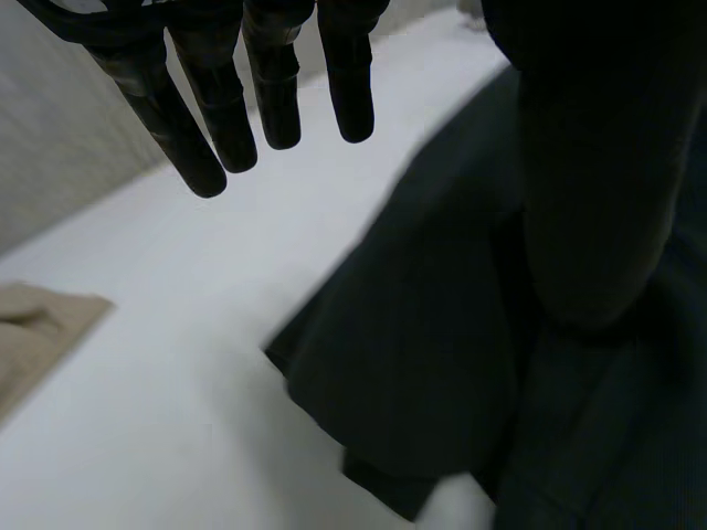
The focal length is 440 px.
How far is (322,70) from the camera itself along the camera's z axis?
77.8 centimetres

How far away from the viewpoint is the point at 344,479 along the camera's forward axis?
0.21m

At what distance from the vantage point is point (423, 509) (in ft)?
0.61

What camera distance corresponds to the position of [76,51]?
1.821ft

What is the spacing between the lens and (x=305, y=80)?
765mm

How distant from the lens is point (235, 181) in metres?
0.47

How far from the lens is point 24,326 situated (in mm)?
347
